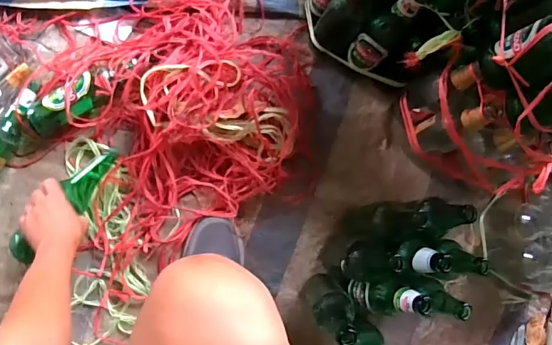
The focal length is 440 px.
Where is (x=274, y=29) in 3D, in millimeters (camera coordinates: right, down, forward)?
(2, -274, 814)

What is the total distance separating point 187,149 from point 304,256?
28.1cm

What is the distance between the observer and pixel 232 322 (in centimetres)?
24.5

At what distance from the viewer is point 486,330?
0.812 m

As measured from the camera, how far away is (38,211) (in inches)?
23.32

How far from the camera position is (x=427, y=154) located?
774 mm

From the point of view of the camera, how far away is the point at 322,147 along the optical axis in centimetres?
80.1

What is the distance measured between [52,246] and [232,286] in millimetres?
395

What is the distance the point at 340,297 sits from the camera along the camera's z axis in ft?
2.039

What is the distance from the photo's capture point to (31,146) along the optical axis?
2.380 ft

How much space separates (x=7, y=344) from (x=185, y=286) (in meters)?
0.228

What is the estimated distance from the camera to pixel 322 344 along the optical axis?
2.555 feet

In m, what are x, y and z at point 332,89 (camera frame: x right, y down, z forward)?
(0.105, -0.154, 0.800)

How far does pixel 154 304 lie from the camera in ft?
0.862

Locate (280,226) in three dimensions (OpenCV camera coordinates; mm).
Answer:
(8, 96, 790)
